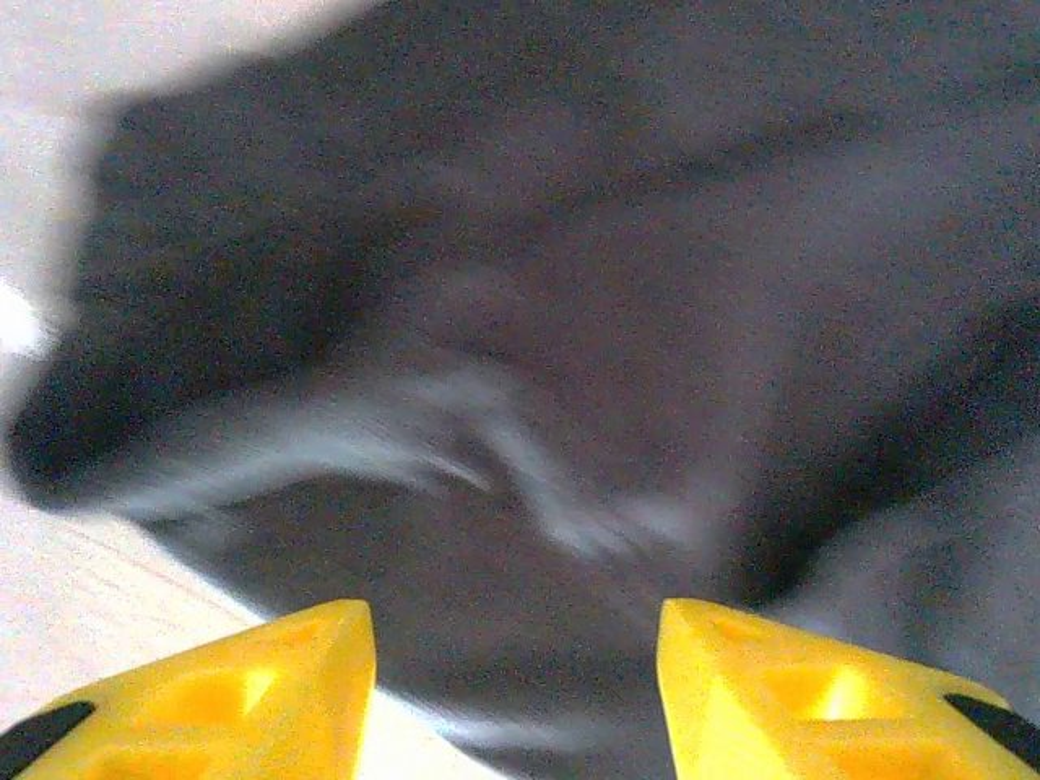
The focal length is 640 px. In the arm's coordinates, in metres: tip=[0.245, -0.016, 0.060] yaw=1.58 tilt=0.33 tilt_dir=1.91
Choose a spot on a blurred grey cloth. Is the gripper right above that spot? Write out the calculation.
Blurred grey cloth: at (537, 325)
Where the gripper would land: (452, 499)
Error right in the picture ≈ 0.017 m
Error up in the picture ≈ 0.035 m
Picture right, in the arm's axes = (cos(yaw), sin(yaw)) = (cos(1.58), sin(1.58)) = (-0.009, 1.000)
Picture up, in the arm's axes = (-sin(yaw), cos(yaw)) = (-1.000, -0.009)
Move = error right * picture right + error up * picture up = 0.017 * (-0.009, 1.000) + 0.035 * (-1.000, -0.009) = (-0.035, 0.017) m
Goal = tip + move = (0.245, -0.016) + (-0.035, 0.017) = (0.210, 0.001) m
Length of the move = sqrt((-0.035)^2 + 0.017^2) = 0.039 m
Lined up (within 0.02 m)? 0.039 >= 0.02, so no
